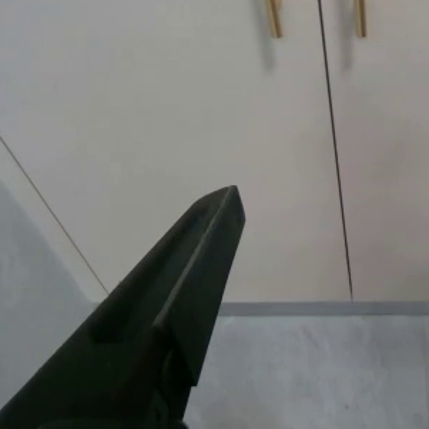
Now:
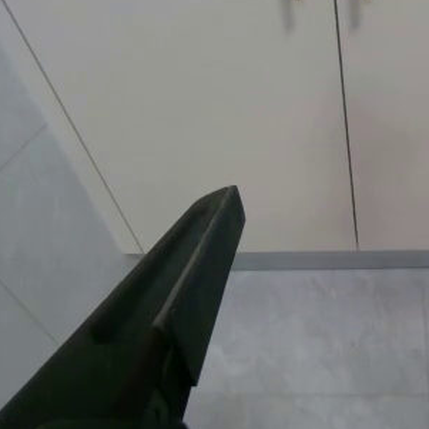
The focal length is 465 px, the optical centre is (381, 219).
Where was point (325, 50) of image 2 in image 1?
[313, 92]
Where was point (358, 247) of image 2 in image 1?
[353, 298]
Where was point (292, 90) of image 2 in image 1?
[275, 136]
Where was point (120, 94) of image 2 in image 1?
[75, 140]
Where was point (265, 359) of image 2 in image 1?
[249, 424]
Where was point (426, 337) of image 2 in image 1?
[428, 397]
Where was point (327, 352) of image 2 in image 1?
[317, 416]
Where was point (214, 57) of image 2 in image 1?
[183, 100]
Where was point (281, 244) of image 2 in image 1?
[267, 294]
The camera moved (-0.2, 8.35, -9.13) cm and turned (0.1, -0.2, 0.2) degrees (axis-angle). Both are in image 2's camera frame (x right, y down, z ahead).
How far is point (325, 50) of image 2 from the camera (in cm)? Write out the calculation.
Same point in image 1: (313, 92)
Lens distortion: small
Corrected for the turn = (313, 92) rotated by (-0.1, 0.2, -0.2) degrees = (314, 93)
Shift in y = 93 − 50 = 43 px
Pixels from centre = 93 − 219 = -126 px
Depth = (focal length × move down − pixels from centre × move ahead) / shift = (465 × 8.35 − (-126) × (-9.13)) / 43 = (3882.75 − 1150.38) / 43 = 2732.37 / 43 = 63.5 cm
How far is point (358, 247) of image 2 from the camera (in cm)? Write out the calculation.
Same point in image 1: (353, 298)
Lens distortion: small
Corrected for the turn = (353, 298) rotated by (-0.1, 0.2, -0.2) degrees = (355, 299)
Shift in y = 299 − 247 = 52 px
Pixels from centre = 299 − 219 = 80 px
Depth = (focal length × move down − pixels from centre × move ahead) / shift = (465 × 8.35 − 80 × (-9.13)) / 52 = (3882.75 − (-730.4)) / 52 = 4613.15 / 52 = 88.7 cm
